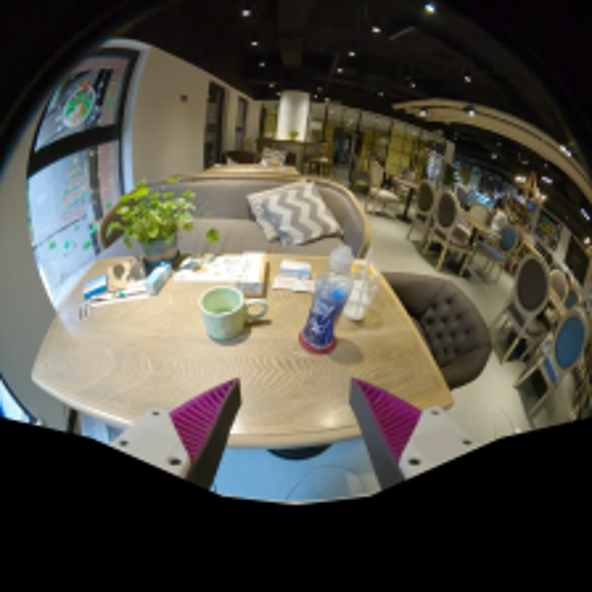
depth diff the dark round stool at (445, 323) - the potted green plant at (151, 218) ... 0.31 m
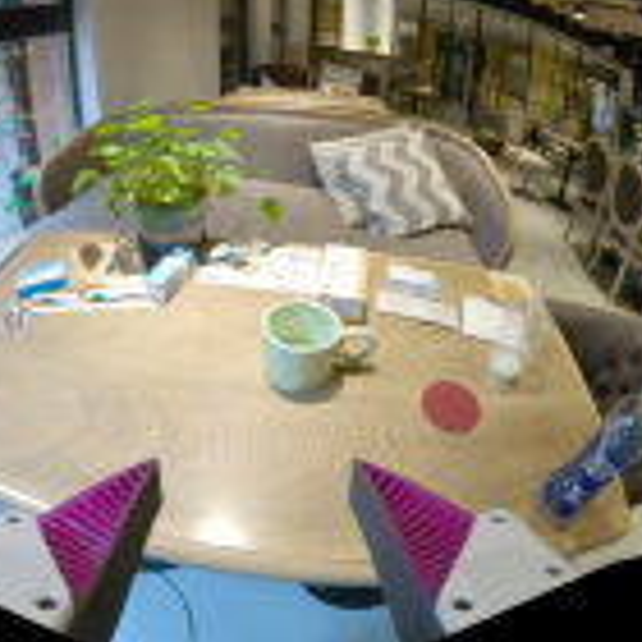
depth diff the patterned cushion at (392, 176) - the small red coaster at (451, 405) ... 0.85 m
